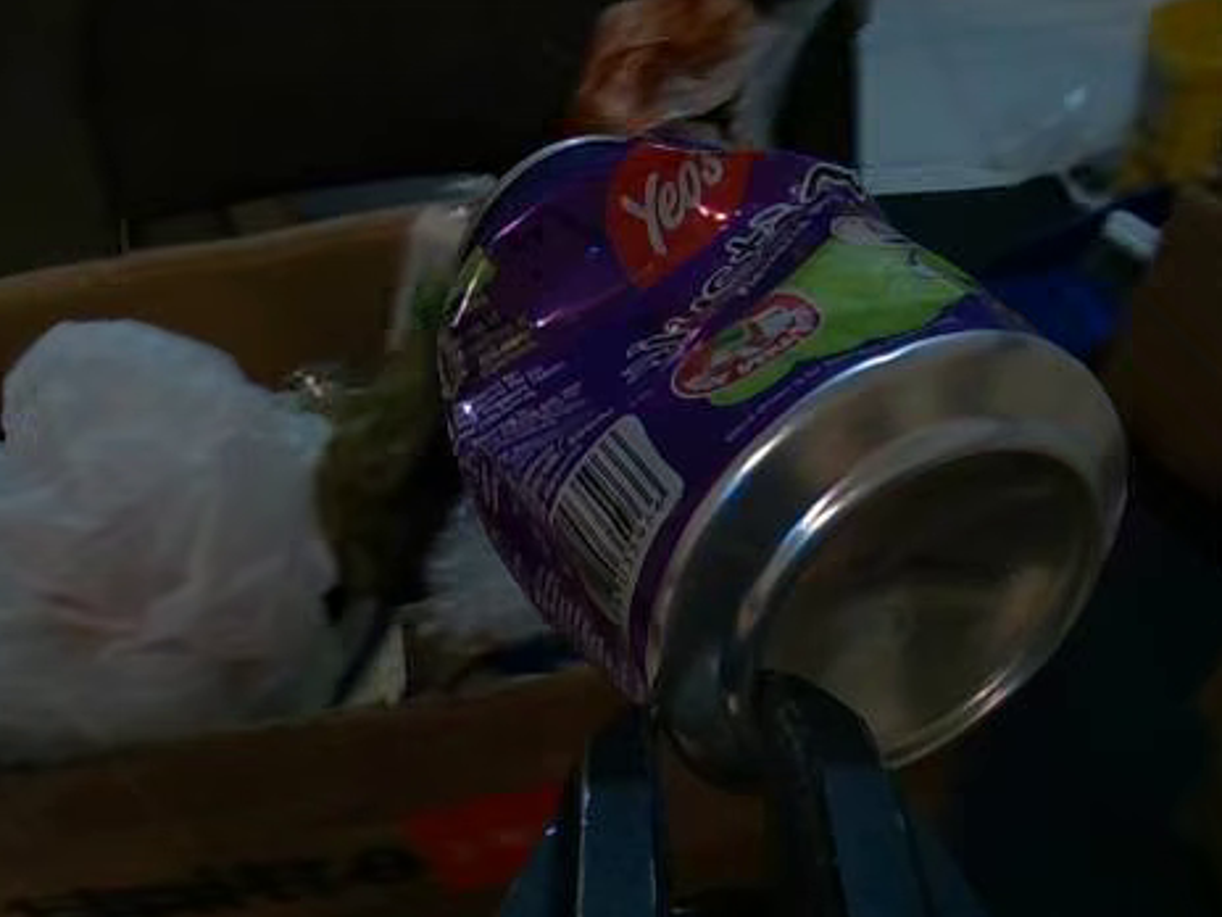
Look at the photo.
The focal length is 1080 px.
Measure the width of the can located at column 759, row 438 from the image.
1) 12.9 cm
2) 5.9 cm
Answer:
2
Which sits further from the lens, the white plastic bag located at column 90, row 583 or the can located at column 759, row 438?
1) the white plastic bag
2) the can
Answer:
1
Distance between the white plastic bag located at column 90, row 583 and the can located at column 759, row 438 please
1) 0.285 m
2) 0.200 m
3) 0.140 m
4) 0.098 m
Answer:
1
